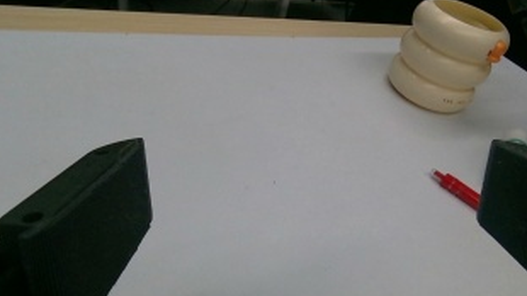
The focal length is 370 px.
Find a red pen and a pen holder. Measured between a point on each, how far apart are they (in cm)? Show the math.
Red pen: at (464, 193), depth ≈ 31.0 cm
Pen holder: at (456, 39), depth ≈ 36.1 cm
Difference in the image plane ≈ 14.6 cm
Depth difference = 36.1 - 31.0 = 5.1 cm
Straight-line distance = sqrt(difference in the image plane^2 + depth difference^2) = sqrt(14.6^2 + 5.1^2) = 15.5 cm
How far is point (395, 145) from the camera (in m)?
0.348
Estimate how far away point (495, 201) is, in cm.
9.6
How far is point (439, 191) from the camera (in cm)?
31.4
